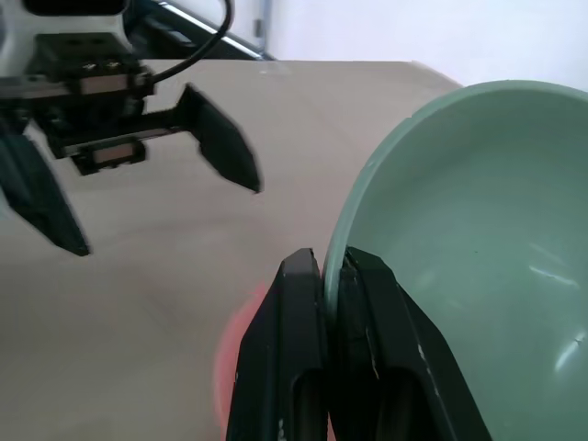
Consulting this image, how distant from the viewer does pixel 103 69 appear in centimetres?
16.5

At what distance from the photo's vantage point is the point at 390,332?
0.202 feet

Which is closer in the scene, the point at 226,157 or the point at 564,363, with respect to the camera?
the point at 564,363

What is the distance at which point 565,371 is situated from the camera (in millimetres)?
120

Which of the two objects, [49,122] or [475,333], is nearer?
[475,333]

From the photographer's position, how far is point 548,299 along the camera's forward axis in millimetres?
123

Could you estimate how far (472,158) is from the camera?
4.34 inches

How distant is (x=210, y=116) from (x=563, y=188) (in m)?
0.16

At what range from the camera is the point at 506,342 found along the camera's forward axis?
0.395 ft

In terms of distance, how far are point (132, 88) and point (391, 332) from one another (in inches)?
6.84

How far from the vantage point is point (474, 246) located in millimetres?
123

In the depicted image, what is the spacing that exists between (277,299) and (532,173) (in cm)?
10.0

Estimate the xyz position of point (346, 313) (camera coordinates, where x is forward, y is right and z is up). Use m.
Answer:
(0.067, 0.011, -0.017)

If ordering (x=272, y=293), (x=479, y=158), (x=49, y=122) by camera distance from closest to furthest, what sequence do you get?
(x=272, y=293)
(x=479, y=158)
(x=49, y=122)

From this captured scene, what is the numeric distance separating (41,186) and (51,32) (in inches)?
3.65

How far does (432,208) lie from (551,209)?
4.5 cm

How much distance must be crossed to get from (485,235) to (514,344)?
1.48 inches

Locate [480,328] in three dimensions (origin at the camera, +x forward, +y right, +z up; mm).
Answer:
(120, 64, -36)

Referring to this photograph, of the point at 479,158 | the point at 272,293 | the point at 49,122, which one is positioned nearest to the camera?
the point at 272,293

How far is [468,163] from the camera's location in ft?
0.36

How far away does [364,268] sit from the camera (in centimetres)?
7.4

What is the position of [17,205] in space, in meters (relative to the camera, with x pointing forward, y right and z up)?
(0.131, -0.100, 0.005)

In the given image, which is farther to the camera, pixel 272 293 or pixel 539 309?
pixel 539 309
